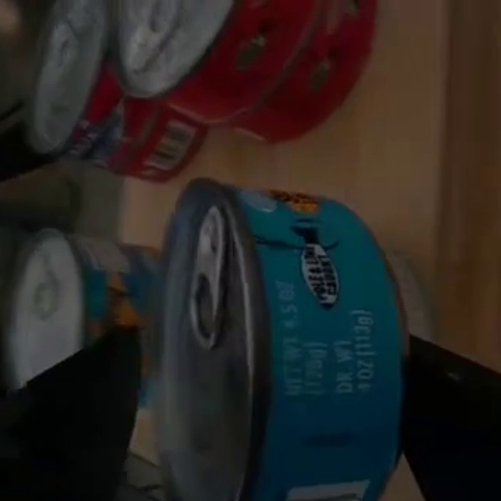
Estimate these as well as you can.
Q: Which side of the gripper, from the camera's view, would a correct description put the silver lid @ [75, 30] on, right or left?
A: left
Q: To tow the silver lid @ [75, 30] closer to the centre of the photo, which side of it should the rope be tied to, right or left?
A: right
